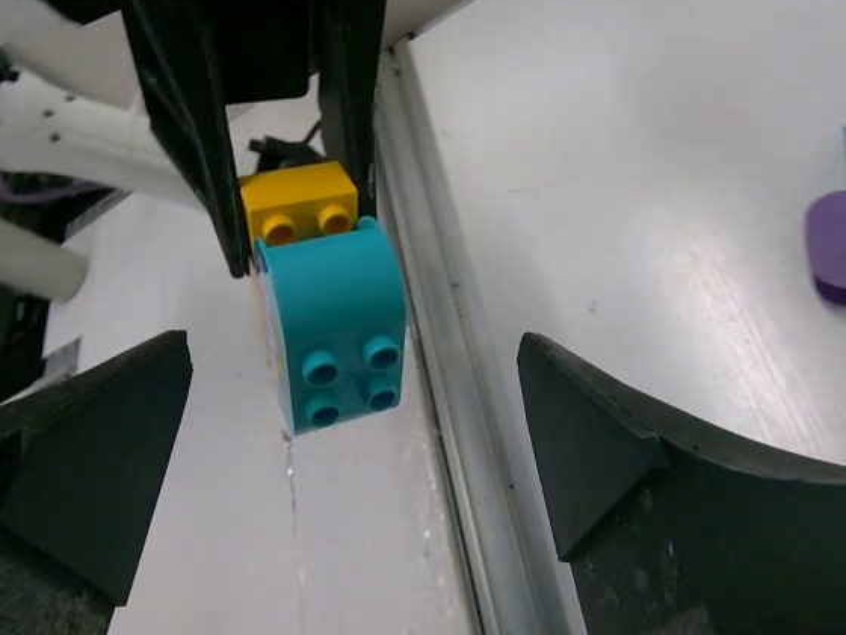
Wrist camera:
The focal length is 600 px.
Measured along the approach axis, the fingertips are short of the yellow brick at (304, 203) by 38 millimetres.
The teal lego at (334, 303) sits 13 millimetres from the gripper's fingertips.
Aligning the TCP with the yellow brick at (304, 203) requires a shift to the left.
